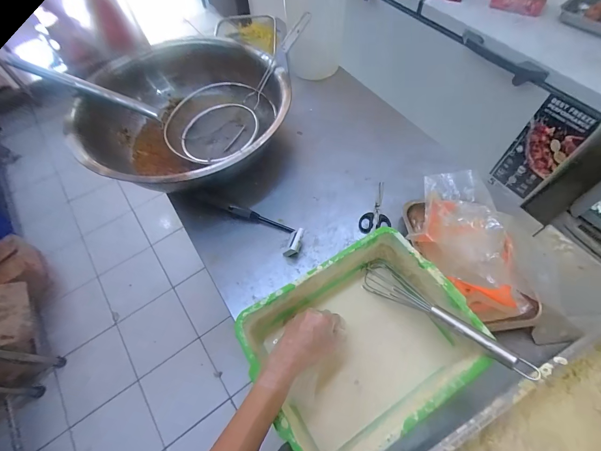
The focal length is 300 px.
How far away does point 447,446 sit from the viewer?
38.4 centimetres

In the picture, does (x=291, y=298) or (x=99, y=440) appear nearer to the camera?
(x=291, y=298)

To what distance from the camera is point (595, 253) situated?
1158 millimetres

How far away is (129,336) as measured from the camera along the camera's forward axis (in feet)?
4.614

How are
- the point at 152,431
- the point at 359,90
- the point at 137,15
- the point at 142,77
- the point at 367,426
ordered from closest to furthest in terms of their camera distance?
the point at 367,426 < the point at 142,77 < the point at 359,90 < the point at 152,431 < the point at 137,15

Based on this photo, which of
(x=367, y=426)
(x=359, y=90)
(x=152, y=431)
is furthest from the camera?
(x=152, y=431)

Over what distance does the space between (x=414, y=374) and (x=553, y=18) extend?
1327 millimetres

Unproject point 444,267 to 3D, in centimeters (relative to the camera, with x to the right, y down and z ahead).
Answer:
(28.9, 8.4, 60.3)

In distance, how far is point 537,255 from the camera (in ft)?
2.025

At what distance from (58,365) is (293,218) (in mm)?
1431

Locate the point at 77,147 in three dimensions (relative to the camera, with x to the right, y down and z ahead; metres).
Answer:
(-0.485, -0.170, 0.655)

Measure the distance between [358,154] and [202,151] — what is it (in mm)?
415

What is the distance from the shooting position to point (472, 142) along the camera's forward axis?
1246mm

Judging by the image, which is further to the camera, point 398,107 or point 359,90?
point 398,107

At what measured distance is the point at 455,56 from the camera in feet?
3.718

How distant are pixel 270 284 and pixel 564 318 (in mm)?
565

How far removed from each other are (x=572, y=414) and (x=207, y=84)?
1.035 metres

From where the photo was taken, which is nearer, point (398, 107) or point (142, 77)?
point (142, 77)

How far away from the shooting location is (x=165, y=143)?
2.527 ft

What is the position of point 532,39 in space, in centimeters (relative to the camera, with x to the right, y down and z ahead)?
(82.9, -66.3, 107.1)

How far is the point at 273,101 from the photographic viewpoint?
0.805 m

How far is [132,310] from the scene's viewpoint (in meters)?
1.421

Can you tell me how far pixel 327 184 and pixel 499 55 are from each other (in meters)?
0.838
